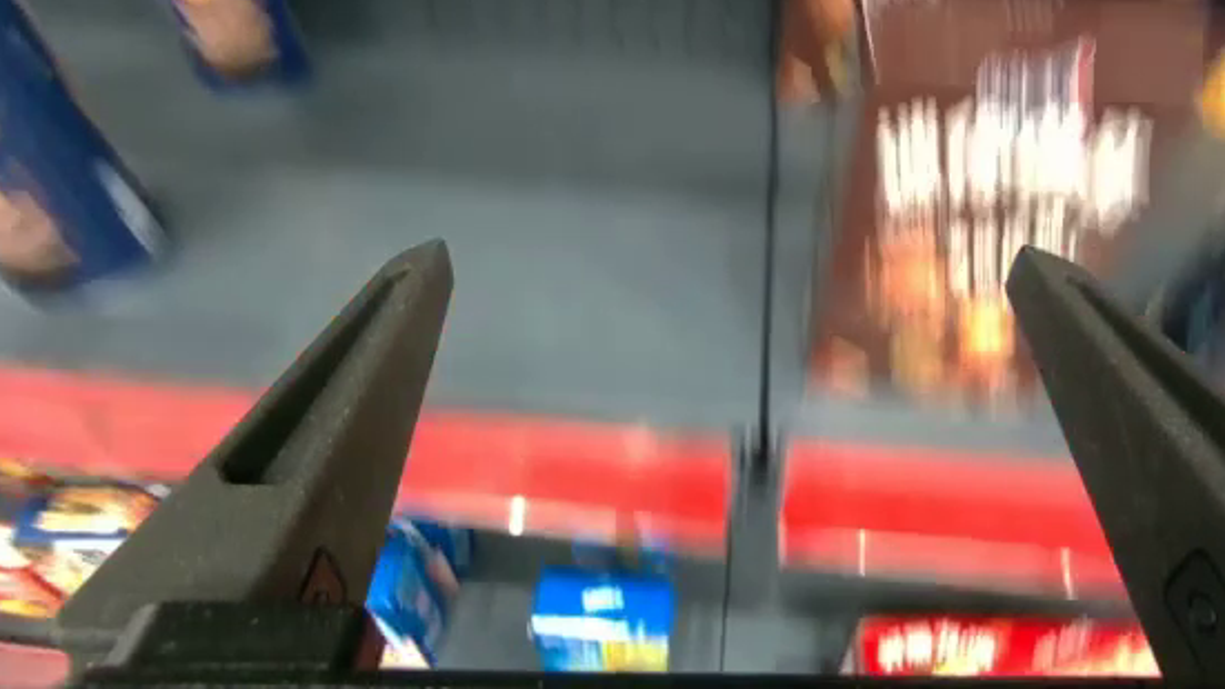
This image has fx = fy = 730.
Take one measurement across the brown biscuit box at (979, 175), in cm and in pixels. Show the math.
Real size ≈ 9.1 cm
Edges: (845, 157), (1146, 199)
Size in pixels = √((1146 − 845)² + (199 − 157)²) = 304 px
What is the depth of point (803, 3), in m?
0.423
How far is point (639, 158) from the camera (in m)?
0.402
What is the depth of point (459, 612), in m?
0.616
